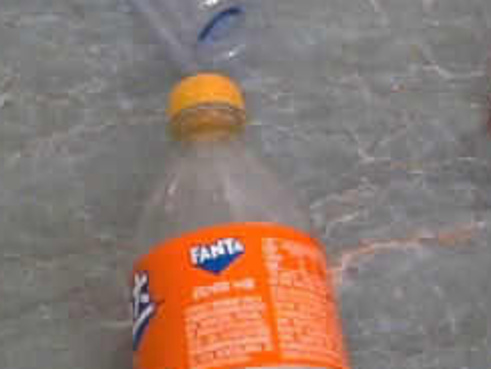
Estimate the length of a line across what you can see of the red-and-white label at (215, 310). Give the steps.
Real size: about 6.5 cm
Edge pixels: (133, 323), (332, 292)
Size in pixels = sqrt((332 - 133)^2 + (323 - 292)^2) = 201 px
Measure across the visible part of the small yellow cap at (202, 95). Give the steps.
Real size: about 2.8 cm
Edge pixels: (170, 98), (241, 92)
Size in pixels = sqrt((241 - 170)^2 + (98 - 92)^2) = 71 px
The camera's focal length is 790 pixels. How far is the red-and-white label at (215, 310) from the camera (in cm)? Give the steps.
Distance from the camera = focal length * real size / size in pixels = 790 * 6.5 / 201 = 25.5 cm
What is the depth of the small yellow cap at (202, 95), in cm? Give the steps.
Distance from the camera = focal length * real size / size in pixels = 790 * 2.8 / 71 = 31.2 cm
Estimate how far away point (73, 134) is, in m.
0.338
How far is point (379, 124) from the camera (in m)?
0.389
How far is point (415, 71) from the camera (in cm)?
41.6
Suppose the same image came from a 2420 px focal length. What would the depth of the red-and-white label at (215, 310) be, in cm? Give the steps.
Distance from the camera = focal length * real size / size in pixels = 2420 * 6.5 / 201 = 78.3 cm
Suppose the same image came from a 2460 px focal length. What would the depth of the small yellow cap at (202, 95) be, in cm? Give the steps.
Distance from the camera = focal length * real size / size in pixels = 2460 * 2.8 / 71 = 97.0 cm
